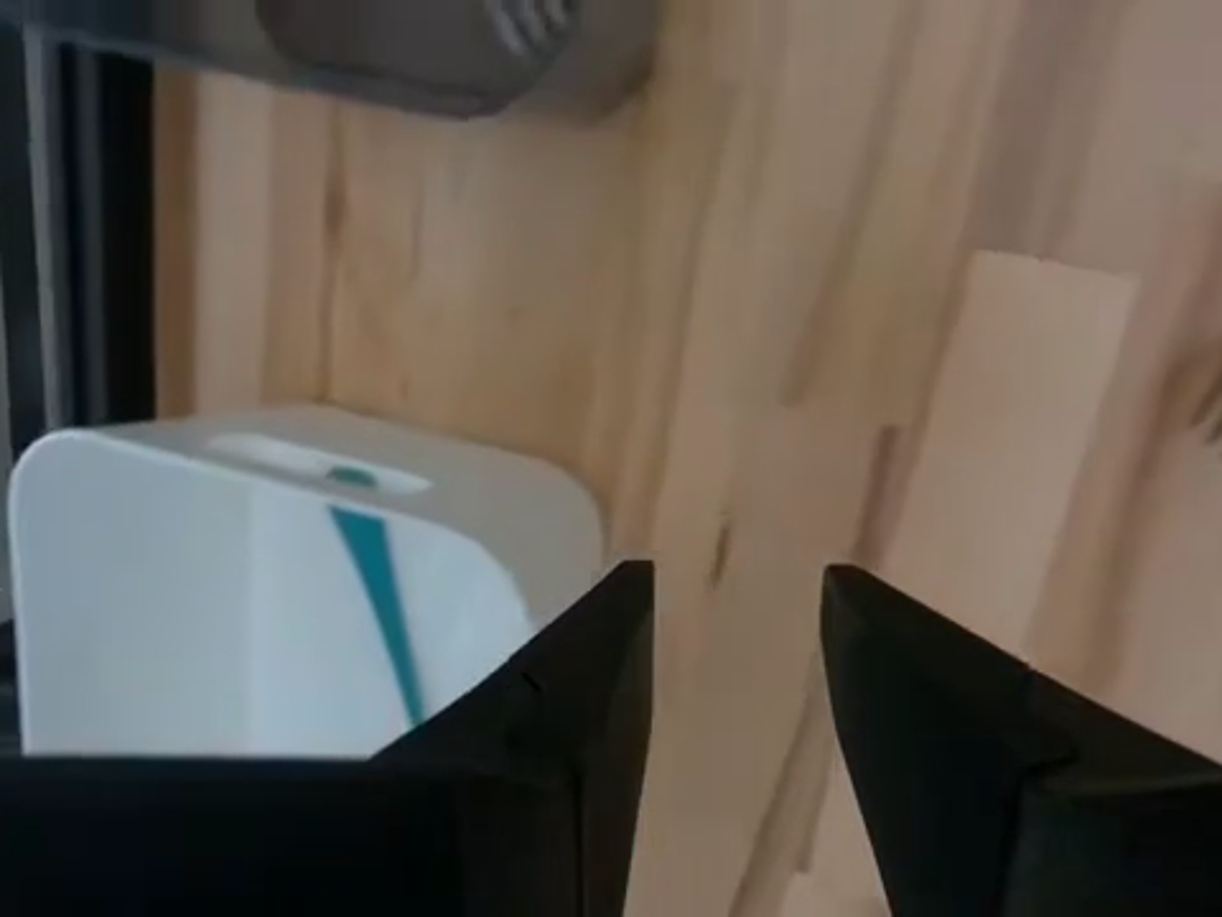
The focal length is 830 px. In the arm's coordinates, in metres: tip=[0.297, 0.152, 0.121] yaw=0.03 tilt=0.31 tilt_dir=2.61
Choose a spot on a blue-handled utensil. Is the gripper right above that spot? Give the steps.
Blue-handled utensil: pixel (380, 599)
Going straight down, the gripper lands at: (835, 450)
Error right in the picture ≈ -0.149 m
Error up in the picture ≈ -0.057 m
Picture right, in the arm's axes = (cos(yaw), sin(yaw)) = (cos(0.03), sin(0.03)) = (1.000, 0.030)
Picture up, in the arm's axes = (-sin(yaw), cos(yaw)) = (-0.030, 1.000)
Move = error right × picture right + error up × picture up = -0.149 × (1.000, 0.030) + (-0.057) × (-0.030, 1.000) = (-0.147, -0.061) m
New position = tip + move = (0.297, 0.152) + (-0.147, -0.061) = (0.150, 0.091) m
Distance to move = √((-0.147)² + (-0.061)²) = 0.159 m
Lined up (within 0.02 m)? 0.159 ≥ 0.02, so no
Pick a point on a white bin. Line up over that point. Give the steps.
White bin: pixel (294, 574)
Going straight down, the gripper lands at: (835, 450)
Error right in the picture ≈ -0.182 m
Error up in the picture ≈ -0.050 m
Picture right, in the arm's axes = (cos(yaw), sin(yaw)) = (cos(0.03), sin(0.03)) = (1.000, 0.030)
Picture up, in the arm's axes = (-sin(yaw), cos(yaw)) = (-0.030, 1.000)
Move = error right × picture right + error up × picture up = -0.182 × (1.000, 0.030) + (-0.050) × (-0.030, 1.000) = (-0.180, -0.055) m
New position = tip + move = (0.297, 0.152) + (-0.180, -0.055) = (0.117, 0.097) m
Distance to move = √((-0.180)² + (-0.055)²) = 0.188 m
Already lined up (within 0.02 m)? 0.188 ≥ 0.02, so no
